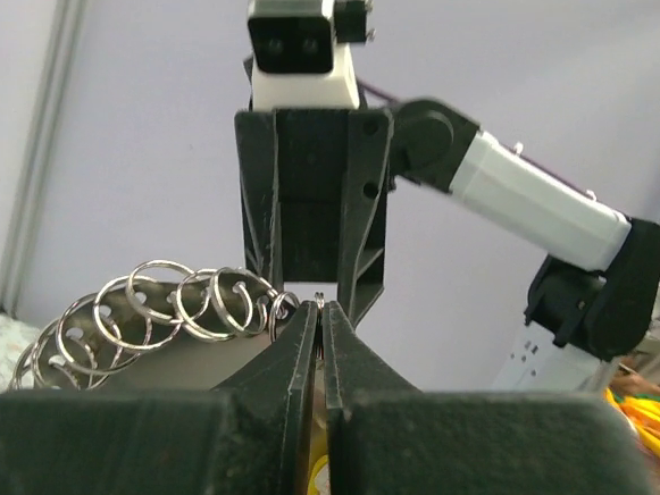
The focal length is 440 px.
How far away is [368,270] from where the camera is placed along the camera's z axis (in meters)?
0.252

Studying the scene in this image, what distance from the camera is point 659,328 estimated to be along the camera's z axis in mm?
502

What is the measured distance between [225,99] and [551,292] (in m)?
0.578

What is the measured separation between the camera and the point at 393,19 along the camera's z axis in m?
0.697

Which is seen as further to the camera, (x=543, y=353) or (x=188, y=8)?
(x=188, y=8)

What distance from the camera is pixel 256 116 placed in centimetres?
22.5

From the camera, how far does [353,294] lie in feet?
0.658

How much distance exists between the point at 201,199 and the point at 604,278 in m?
0.612

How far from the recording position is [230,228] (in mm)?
774

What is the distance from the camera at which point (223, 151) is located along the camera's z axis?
0.755m

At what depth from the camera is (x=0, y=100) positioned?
2.226ft

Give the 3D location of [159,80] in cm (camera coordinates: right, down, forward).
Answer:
(-28.8, -28.3, 74.5)

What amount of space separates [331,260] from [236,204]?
1.771ft

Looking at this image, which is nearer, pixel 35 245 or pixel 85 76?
pixel 85 76

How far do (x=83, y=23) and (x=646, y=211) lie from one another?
0.986 m

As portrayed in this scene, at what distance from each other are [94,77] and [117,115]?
7.3 cm

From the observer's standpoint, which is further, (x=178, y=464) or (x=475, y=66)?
(x=475, y=66)

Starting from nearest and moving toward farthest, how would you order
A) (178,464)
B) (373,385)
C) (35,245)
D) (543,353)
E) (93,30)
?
(178,464) < (373,385) < (543,353) < (93,30) < (35,245)

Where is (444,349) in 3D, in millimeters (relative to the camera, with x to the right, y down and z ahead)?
(202, 179, 776)

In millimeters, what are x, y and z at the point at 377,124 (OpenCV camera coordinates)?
(24, -62, 224)

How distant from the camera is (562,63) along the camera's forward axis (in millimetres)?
687

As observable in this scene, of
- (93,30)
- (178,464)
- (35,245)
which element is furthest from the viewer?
(35,245)

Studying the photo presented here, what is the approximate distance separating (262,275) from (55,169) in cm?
75.4
